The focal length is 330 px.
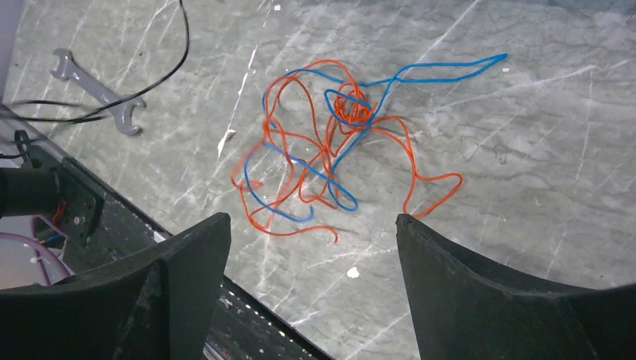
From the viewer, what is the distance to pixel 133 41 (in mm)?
394

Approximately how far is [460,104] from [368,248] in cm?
12.5

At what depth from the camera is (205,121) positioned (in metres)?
0.336

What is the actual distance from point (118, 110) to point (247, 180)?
21.3 centimetres

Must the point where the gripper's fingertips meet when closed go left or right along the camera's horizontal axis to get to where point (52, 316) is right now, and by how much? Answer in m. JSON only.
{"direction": "left", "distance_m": 0.038}

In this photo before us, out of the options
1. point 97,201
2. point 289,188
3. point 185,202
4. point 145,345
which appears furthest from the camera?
point 97,201

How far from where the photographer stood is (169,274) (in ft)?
0.297

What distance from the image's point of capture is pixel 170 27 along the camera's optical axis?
363 millimetres

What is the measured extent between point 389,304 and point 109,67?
43.8 centimetres

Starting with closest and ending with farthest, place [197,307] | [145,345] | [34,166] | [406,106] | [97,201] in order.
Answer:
[145,345]
[197,307]
[406,106]
[97,201]
[34,166]

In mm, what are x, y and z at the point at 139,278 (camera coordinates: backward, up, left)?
(-77, -24, 44)

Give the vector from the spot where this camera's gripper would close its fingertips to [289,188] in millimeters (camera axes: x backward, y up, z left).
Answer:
(-139, 10, 24)

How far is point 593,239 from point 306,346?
0.223m

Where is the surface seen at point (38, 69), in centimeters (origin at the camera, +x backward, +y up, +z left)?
(-50.0, 16.9, 44.3)

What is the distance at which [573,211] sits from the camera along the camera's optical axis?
0.642 feet

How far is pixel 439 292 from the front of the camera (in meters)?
0.092

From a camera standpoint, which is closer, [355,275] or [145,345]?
[145,345]

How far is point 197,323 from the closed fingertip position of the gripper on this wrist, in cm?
6.2

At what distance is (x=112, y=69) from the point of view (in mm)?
412

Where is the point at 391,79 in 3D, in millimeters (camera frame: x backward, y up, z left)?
(-248, 76, -52)

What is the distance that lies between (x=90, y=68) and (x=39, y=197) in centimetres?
18.1

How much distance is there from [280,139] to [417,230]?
0.199m

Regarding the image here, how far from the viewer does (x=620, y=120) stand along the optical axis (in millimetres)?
187

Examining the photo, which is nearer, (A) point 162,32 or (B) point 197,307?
(B) point 197,307

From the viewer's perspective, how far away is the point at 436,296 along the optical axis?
0.095 meters

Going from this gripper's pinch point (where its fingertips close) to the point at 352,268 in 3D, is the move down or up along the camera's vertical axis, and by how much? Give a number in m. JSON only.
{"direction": "down", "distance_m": 0.053}
